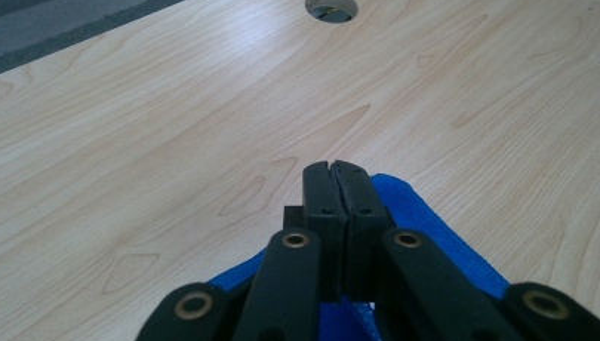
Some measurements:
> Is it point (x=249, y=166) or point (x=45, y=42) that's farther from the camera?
point (x=45, y=42)
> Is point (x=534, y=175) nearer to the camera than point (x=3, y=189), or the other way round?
point (x=3, y=189)
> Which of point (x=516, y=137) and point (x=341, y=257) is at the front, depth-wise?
point (x=341, y=257)
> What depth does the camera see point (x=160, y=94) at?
around 230 millimetres
